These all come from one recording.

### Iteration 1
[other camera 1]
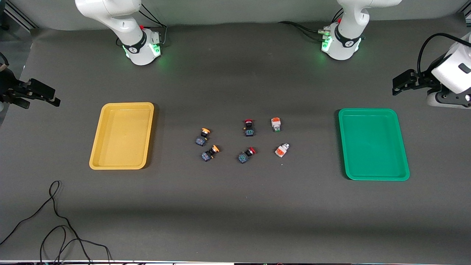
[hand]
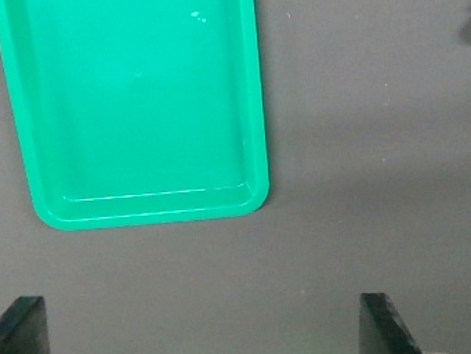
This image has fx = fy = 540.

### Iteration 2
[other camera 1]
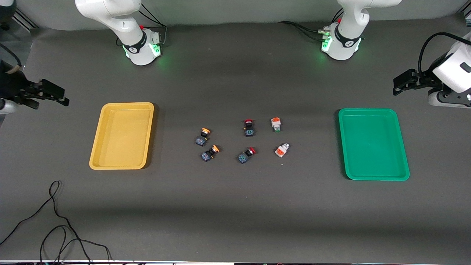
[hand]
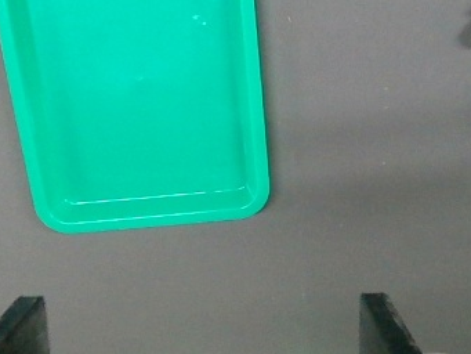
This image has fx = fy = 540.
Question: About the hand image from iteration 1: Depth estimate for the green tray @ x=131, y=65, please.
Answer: 57.3 centimetres

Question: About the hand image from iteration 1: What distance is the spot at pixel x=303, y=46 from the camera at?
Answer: 56.7 centimetres

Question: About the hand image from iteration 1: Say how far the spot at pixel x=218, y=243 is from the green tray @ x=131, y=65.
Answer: 23.3 centimetres

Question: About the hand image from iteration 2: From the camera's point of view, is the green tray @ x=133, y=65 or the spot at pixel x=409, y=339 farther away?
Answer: The green tray @ x=133, y=65

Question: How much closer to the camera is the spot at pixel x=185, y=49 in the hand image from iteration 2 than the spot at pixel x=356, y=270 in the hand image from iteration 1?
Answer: 9.2 centimetres

